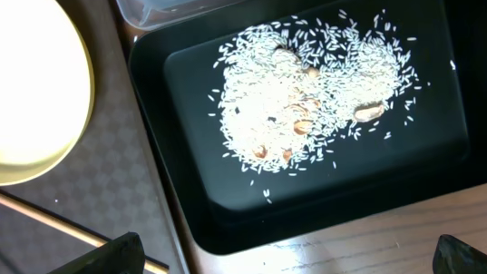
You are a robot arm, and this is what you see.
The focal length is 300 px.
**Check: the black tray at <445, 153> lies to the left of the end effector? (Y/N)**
N

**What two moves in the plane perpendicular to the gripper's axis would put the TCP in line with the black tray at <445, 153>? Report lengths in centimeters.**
14.9 cm right, then 4.4 cm down

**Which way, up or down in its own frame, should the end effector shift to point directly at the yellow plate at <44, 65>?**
up

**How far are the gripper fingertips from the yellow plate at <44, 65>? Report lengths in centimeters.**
28.6 cm

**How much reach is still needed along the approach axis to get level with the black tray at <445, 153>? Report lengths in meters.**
0.177 m

